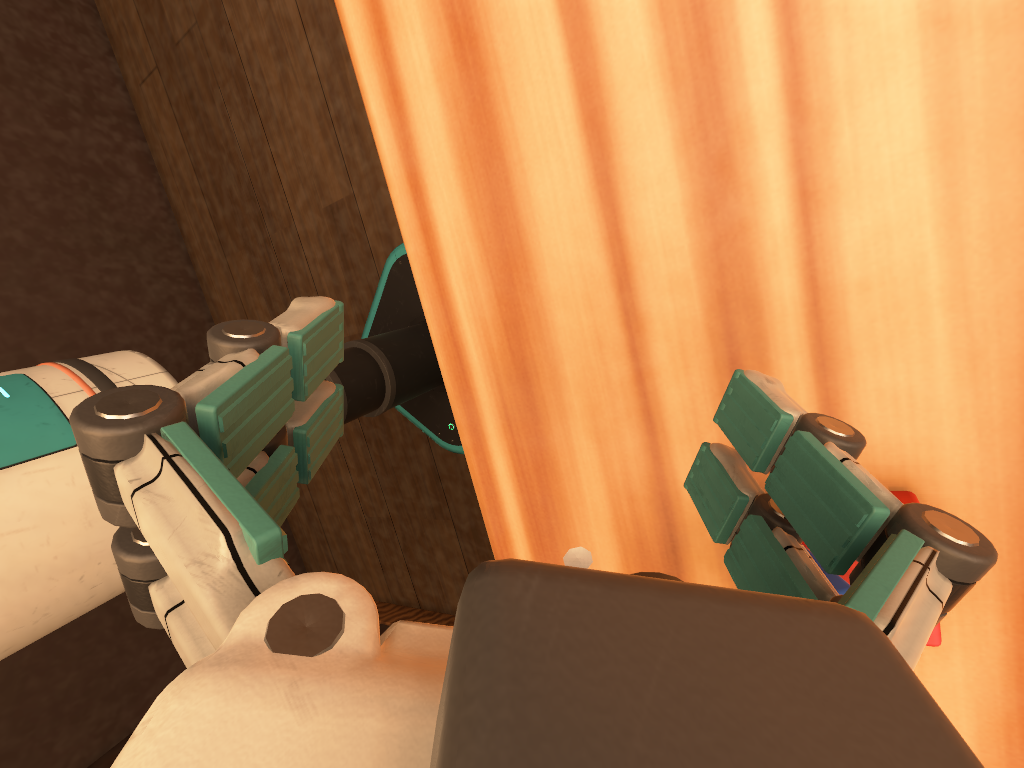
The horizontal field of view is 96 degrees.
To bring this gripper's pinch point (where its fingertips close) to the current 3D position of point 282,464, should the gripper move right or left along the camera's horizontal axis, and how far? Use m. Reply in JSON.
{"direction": "left", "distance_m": 0.062}

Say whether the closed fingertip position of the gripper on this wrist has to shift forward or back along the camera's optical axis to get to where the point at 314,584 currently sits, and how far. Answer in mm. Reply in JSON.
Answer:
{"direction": "back", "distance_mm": 96}

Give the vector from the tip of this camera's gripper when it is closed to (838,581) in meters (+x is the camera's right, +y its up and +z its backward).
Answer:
(0.108, -0.063, -0.011)

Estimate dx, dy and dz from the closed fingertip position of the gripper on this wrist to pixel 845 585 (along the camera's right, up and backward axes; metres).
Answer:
(0.109, -0.064, -0.008)

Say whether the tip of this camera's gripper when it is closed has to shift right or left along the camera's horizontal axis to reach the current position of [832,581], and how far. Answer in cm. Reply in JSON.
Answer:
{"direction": "right", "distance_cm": 10.7}

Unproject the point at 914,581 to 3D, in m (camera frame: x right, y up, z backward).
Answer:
(0.064, -0.031, -0.073)

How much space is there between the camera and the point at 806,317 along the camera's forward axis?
200mm

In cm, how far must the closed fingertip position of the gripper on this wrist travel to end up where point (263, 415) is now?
7.9

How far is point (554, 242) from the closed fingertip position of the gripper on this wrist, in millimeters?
127

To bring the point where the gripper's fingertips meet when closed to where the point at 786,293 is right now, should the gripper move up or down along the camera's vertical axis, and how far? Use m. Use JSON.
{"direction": "up", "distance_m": 0.046}

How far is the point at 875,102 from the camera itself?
17.1cm

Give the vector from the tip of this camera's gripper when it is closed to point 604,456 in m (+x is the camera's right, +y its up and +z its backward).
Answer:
(0.048, -0.036, -0.118)

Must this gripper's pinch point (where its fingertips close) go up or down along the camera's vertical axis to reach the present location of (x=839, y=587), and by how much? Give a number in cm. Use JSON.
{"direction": "down", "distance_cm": 6.4}

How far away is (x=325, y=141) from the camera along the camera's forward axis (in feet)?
4.536

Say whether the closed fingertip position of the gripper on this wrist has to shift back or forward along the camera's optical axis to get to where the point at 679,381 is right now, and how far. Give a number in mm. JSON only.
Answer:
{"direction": "forward", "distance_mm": 85}

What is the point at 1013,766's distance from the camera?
211 millimetres

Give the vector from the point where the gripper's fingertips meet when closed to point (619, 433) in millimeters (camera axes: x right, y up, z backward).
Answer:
(55, -22, -109)
